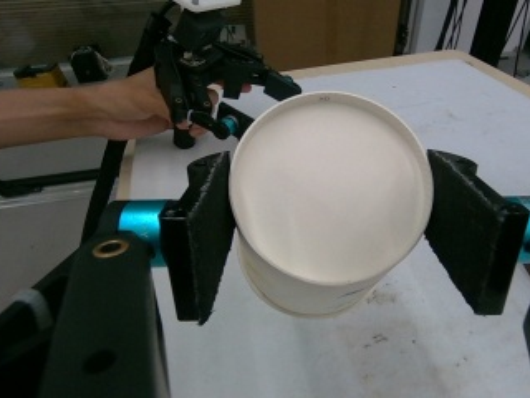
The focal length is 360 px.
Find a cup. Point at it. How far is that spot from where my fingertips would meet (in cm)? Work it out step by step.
Where the fingertips would meet: pixel (327, 219), depth ≈ 11.2 cm
Cup: pixel (332, 186), depth ≈ 10.1 cm
Ahead = object depth - fingertip depth = 10.1 - 11.2 = -1.1 cm
Right of the fingertips ≈ 0.0 cm
Down from the fingertips ≈ -1.0 cm
Total distance = sqrt(ahead^2 + right^2 + down^2) = sqrt((-1.1)^2 + 0.0^2 + (-1.0)^2) = 1.5 cm
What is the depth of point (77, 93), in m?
0.332
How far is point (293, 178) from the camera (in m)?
0.101
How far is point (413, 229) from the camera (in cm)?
9.7
